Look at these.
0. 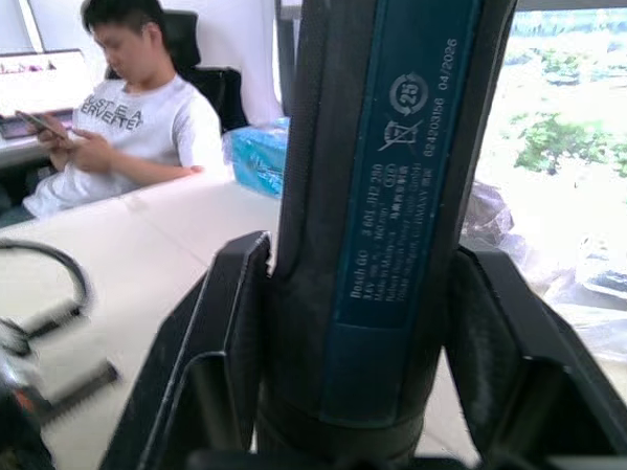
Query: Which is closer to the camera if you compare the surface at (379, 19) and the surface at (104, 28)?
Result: the surface at (379, 19)
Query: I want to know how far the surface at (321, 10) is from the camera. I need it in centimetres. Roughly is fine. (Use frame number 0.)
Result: 6 centimetres
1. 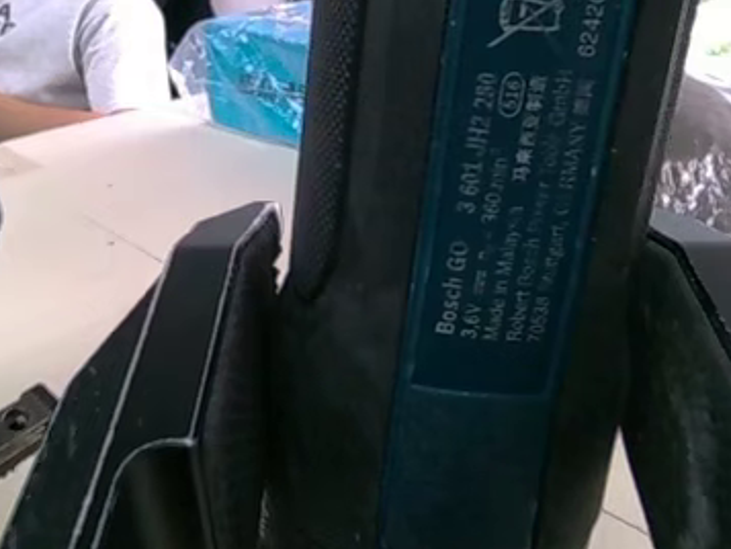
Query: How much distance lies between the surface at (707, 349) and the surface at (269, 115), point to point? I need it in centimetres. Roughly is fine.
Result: 62 centimetres
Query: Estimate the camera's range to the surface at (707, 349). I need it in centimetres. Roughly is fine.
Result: 7 centimetres
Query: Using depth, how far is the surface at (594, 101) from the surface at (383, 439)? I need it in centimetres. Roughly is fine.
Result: 4 centimetres
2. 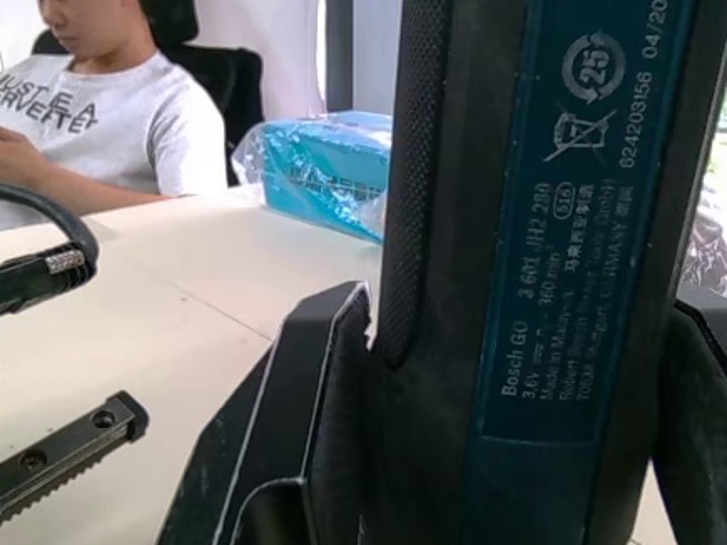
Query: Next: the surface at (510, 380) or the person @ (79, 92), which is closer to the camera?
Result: the surface at (510, 380)
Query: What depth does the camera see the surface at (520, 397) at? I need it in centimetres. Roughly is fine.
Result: 7 centimetres
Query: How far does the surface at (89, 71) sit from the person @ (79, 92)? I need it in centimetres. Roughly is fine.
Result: 5 centimetres
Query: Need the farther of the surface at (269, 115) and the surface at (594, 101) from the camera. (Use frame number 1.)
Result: the surface at (269, 115)
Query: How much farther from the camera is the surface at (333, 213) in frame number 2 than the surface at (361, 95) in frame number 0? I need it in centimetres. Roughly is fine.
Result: 57 centimetres
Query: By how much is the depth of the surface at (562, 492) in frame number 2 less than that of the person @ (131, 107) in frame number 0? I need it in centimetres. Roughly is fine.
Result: 101 centimetres
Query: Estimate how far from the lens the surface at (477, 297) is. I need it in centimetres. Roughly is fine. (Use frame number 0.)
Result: 7 centimetres
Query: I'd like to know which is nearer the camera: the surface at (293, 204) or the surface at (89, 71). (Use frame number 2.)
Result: the surface at (293, 204)
